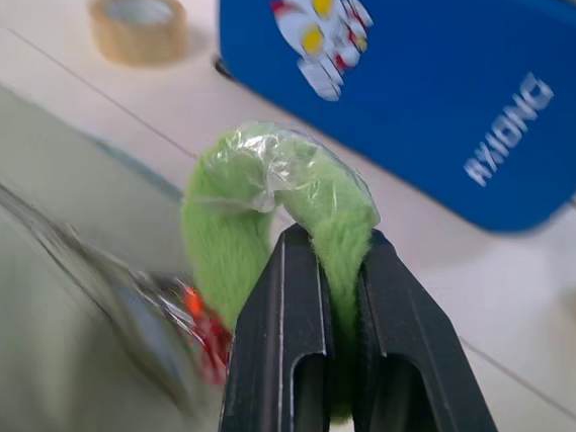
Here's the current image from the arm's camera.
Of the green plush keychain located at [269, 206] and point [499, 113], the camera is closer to the green plush keychain located at [269, 206].
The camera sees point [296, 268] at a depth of 6.7 cm.
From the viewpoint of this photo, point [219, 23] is 38.8 cm away.
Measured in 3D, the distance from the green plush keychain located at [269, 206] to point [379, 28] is 26.5 cm.
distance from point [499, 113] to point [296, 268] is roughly 28.6 cm
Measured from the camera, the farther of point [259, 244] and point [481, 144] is point [481, 144].
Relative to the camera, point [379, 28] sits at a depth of 30.5 cm.
